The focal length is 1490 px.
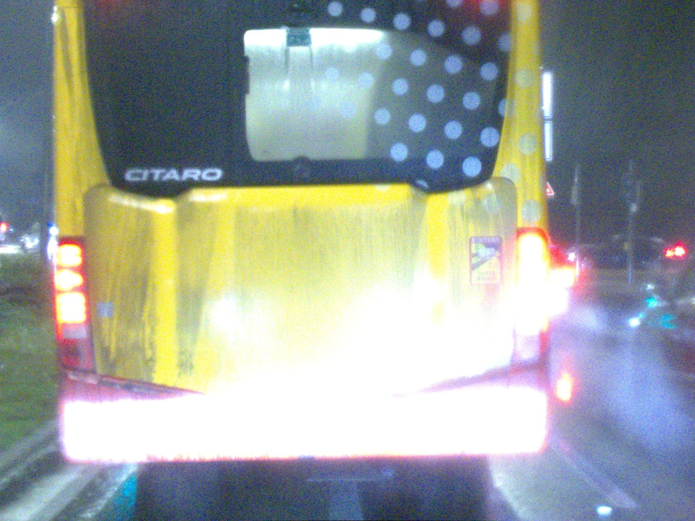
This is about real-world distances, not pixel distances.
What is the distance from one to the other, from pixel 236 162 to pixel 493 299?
1396 millimetres

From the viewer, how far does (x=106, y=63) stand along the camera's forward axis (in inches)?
281

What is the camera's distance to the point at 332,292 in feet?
23.3

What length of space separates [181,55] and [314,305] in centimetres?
134

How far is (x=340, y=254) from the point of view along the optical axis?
7118 mm

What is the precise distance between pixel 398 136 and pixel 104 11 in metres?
1.53

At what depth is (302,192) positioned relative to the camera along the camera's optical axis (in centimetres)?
717

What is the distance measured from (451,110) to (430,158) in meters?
0.26

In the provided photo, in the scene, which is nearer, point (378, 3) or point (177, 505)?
point (378, 3)

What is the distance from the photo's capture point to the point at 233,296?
7133 millimetres

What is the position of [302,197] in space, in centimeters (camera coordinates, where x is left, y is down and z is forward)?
(21, -30, 714)

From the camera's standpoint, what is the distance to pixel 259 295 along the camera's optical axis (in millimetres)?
7147

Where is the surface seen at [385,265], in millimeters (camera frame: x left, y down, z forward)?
(-185, 26, 7135)

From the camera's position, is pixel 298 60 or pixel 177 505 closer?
pixel 298 60

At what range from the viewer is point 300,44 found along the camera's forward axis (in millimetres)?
7122

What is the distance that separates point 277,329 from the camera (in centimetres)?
714

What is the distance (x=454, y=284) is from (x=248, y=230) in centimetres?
102

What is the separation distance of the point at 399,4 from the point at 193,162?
1.25m

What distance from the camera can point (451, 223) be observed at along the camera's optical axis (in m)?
7.15

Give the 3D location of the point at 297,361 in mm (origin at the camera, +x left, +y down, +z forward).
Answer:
(238, 482, 7144)
